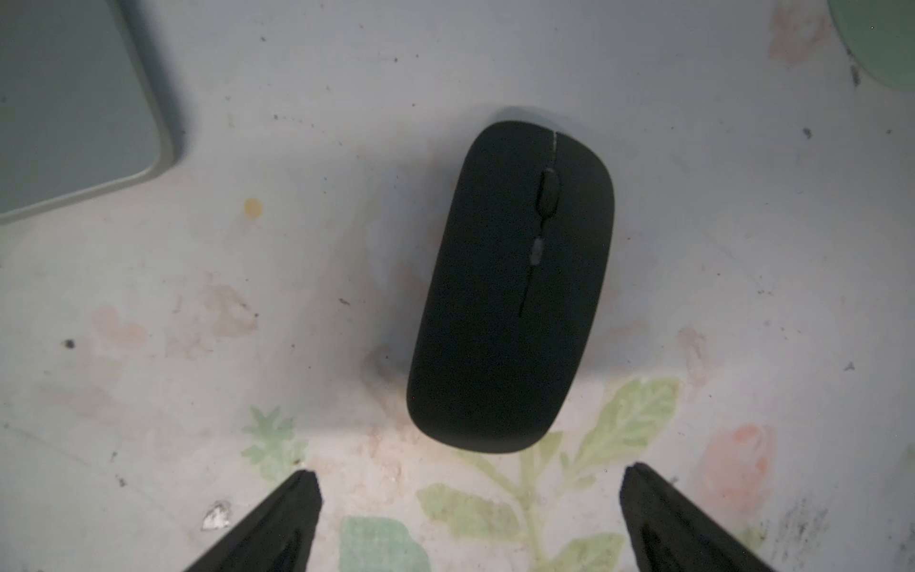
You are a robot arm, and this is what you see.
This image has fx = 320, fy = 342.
To touch the black mouse, the robot must shift its gripper 0.015 m to the right, 0.042 m up and 0.034 m forward.
